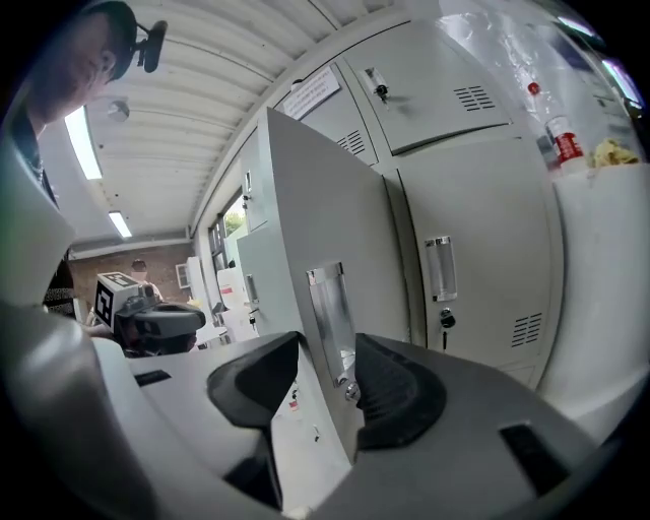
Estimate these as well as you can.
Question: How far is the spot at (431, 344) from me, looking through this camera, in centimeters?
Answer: The camera is 23.3 centimeters from the spot at (431, 344).

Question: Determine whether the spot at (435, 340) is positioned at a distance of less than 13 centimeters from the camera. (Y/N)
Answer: N.

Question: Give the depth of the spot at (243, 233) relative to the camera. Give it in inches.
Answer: That's 90.3 inches.

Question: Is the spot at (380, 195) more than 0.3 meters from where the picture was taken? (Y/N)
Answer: N.

